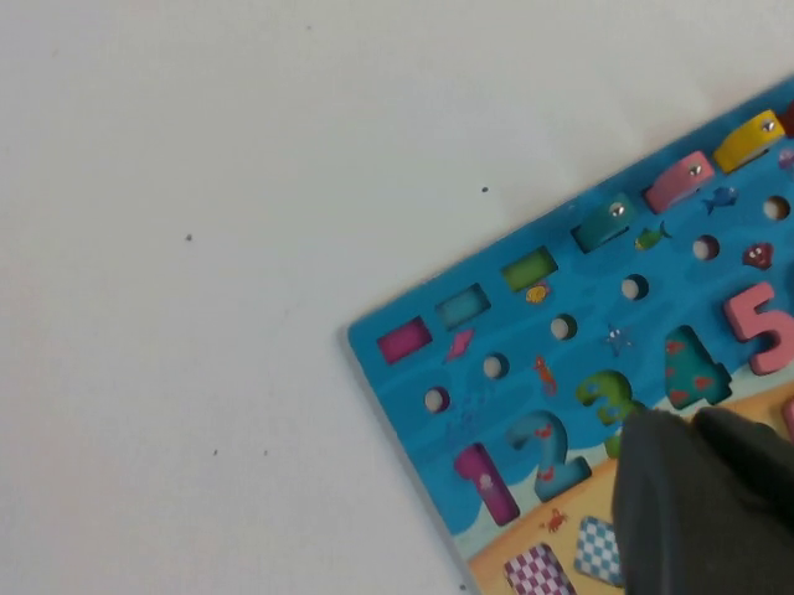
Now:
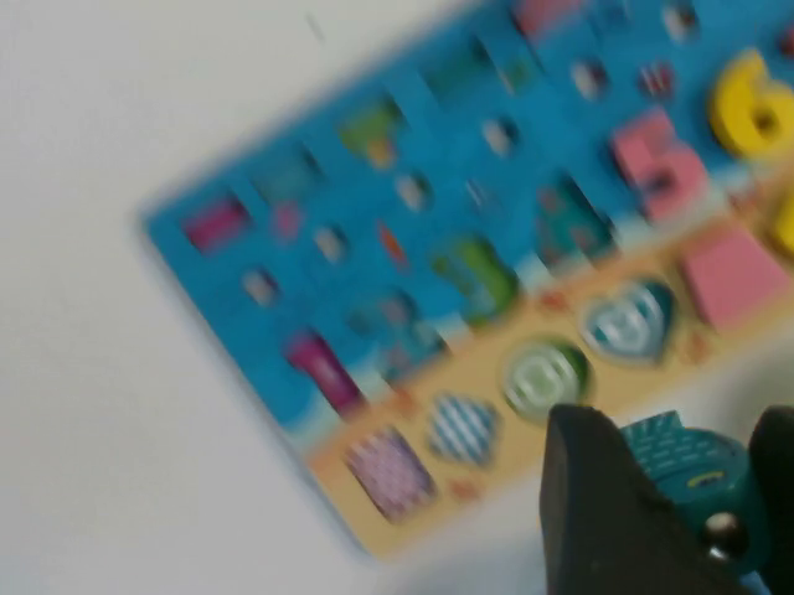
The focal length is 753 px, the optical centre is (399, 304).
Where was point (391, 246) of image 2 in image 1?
[548, 378]
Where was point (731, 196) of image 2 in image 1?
out of view
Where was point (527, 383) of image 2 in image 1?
hidden
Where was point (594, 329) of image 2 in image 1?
hidden
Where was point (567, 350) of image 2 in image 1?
hidden
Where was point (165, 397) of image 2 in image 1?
[348, 484]
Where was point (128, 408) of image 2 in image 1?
[317, 490]
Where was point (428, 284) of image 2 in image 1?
[577, 412]
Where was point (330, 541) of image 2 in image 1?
out of view
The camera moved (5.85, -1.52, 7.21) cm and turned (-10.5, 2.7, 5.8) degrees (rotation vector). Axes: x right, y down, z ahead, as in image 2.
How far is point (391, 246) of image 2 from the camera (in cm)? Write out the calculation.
Same point in image 1: (548, 378)
Lens distortion: small
Without the rotation = (548, 378) rotated by (10.5, -2.7, -5.8) degrees = (511, 226)
Parallax in x = 511 - 391 = 120 px
Pixels from centre = 511 - 399 = 112 px
Depth = (focal length * move right - pixels from centre * move ahead) / parallax = (753 * 5.85 - 112 * 7.21) / 120 = (4405.05 - 807.52) / 120 = 3597.53 / 120 = 30.0 cm
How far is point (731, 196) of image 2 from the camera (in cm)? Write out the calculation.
Same point in image 1: out of view, so can't triangulate
Depth by eye ≈ 29.0 cm
